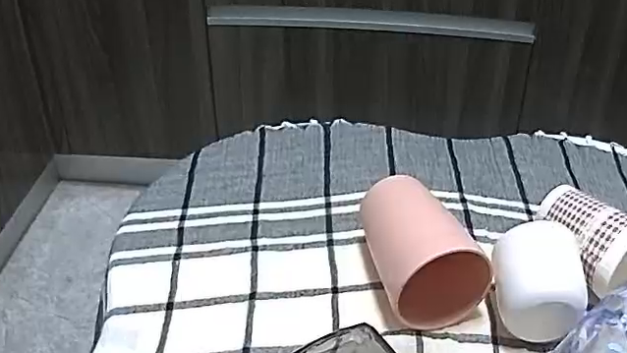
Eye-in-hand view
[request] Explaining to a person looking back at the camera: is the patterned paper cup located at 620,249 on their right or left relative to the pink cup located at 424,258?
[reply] left
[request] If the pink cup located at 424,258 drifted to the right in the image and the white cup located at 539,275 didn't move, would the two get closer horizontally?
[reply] yes
